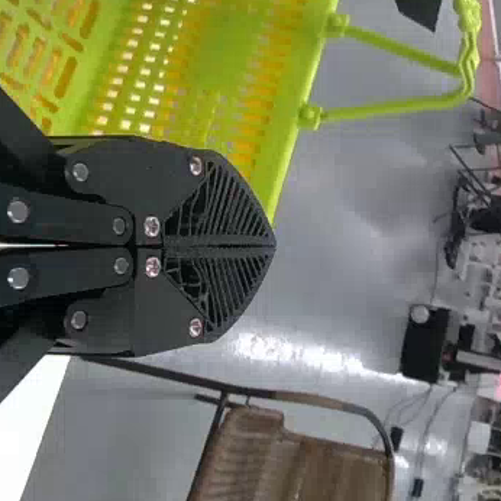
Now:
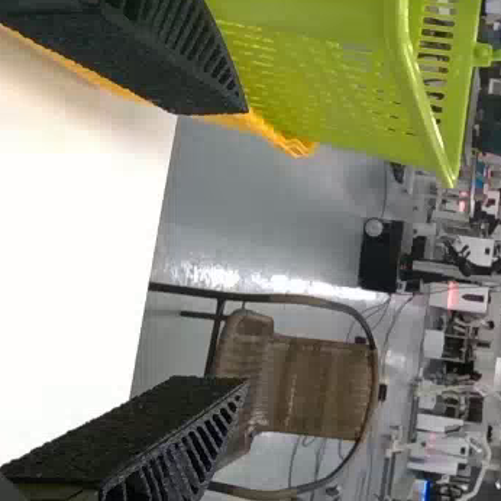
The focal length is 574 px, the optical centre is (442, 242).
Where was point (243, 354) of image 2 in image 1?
[243, 452]
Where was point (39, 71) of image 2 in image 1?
out of view
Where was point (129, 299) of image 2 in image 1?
[19, 429]
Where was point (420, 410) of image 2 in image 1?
out of view
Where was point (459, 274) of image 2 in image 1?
out of view
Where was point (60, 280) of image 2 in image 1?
out of view
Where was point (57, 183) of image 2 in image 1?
out of view
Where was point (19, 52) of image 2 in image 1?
out of view
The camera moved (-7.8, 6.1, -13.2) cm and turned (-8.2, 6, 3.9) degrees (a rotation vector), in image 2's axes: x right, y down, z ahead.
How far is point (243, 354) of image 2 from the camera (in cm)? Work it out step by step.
Same point in image 1: (243, 452)
Lens distortion: small
Corrected for the turn = (243, 452) rotated by (8.2, -6, -3.9) degrees = (195, 384)
Parallax in x = 195 - 243 = -48 px
Pixels from centre = 195 - 442 = -247 px
Depth = (focal length * move right - pixels from centre * move ahead) / parallax = (574 * (-7.8) - (-247) * (-13.2)) / (-48) = (-4477.2 - 3260.4) / (-48) = -7737.6 / (-48) = 161.2 cm
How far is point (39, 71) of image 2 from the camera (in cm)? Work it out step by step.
Same point in image 1: out of view, so can't triangulate
Estimated depth ~ 46.5 cm
